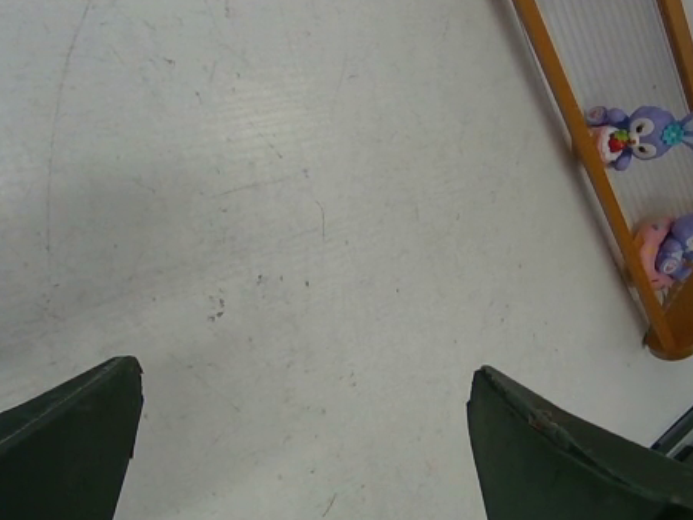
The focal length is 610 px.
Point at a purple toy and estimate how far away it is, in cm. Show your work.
Pixel: (644, 134)
Opposite edges: (656, 106), (656, 157)
Size in pixels = 157 - 106 = 51 px
True size: about 3.4 cm
Depth = focal length * true size / size in pixels = 610 * 3.4 / 51 = 40.7 cm
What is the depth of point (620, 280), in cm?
49.8
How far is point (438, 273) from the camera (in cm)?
36.2
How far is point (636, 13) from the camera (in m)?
0.46
